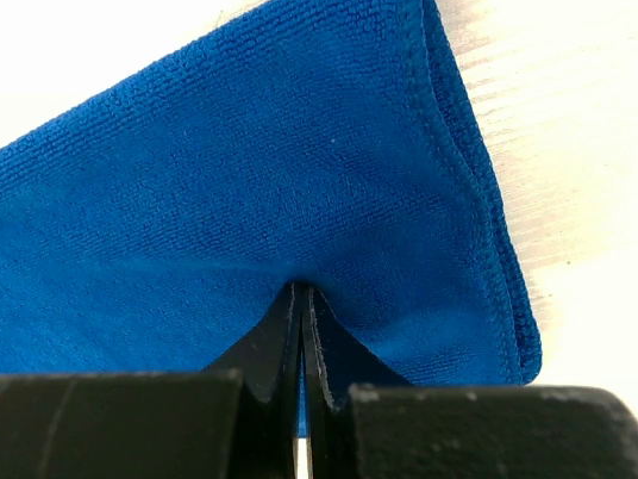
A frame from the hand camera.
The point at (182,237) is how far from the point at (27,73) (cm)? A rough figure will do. 6 cm.
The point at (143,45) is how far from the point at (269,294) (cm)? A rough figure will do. 8 cm.
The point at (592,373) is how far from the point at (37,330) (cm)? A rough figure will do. 19 cm.
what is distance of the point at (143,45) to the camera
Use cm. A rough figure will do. 11 cm.
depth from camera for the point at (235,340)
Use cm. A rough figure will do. 16 cm.
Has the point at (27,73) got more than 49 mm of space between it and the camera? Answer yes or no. Yes.
